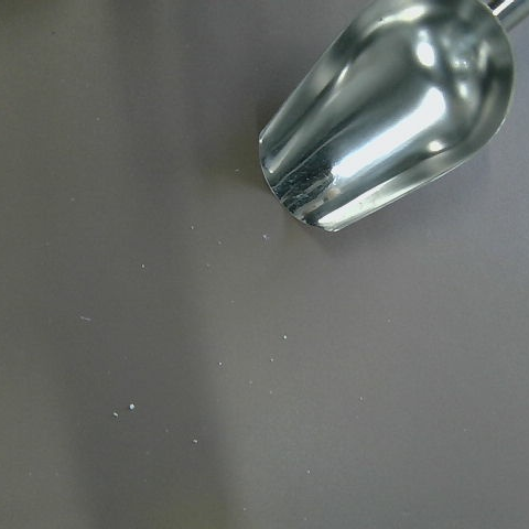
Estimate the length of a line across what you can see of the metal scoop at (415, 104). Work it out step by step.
Real span ~ 9.5 cm
Opposite edges: (339, 36), (470, 154)
Apparent span = sqrt((470 - 339)**2 + (154 - 36)**2) = 176 px
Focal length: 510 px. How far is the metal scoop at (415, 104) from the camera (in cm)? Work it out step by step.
Depth = focal length * real span / apparent span = 510 * 9.5 / 176 = 27.5 cm
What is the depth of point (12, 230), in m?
0.30
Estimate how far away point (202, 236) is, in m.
0.31
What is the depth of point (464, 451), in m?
0.32
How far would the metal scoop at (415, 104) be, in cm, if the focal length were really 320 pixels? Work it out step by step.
Depth = focal length * real span / apparent span = 320 * 9.5 / 176 = 17.3 cm
